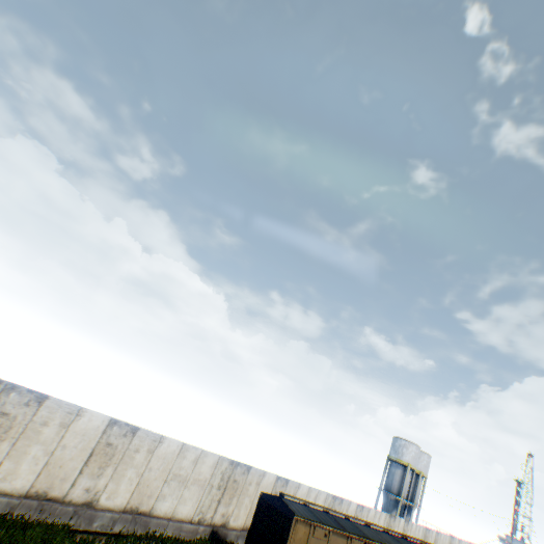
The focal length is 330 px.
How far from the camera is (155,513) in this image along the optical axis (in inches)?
544

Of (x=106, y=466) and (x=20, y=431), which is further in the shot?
(x=106, y=466)

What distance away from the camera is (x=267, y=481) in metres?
18.4

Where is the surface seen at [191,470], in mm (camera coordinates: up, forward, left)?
(-9210, 15015, 3639)

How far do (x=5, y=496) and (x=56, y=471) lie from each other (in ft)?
4.48

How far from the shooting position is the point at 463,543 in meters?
46.1

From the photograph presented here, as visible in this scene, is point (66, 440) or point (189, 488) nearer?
point (66, 440)

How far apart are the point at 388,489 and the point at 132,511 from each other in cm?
4616

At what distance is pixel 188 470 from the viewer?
14904 millimetres

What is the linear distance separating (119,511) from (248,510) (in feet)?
24.4

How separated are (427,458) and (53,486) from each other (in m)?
56.4

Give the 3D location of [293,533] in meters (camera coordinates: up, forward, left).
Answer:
(-9.49, 11.64, -0.79)

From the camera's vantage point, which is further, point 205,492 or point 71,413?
point 205,492

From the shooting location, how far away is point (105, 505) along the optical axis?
12.4 metres

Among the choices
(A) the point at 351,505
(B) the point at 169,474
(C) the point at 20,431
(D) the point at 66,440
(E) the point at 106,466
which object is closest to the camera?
(C) the point at 20,431

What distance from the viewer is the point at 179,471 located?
14.6m

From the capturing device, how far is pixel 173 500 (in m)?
14.4

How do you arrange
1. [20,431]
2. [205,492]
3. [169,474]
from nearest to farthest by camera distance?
[20,431]
[169,474]
[205,492]

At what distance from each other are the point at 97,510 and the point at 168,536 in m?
3.70

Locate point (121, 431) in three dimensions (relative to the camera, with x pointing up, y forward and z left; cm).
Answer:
(-630, 1289, 579)

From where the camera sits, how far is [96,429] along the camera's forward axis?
12247 millimetres

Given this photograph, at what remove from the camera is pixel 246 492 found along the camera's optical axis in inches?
682

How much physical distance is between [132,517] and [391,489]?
46.0 metres
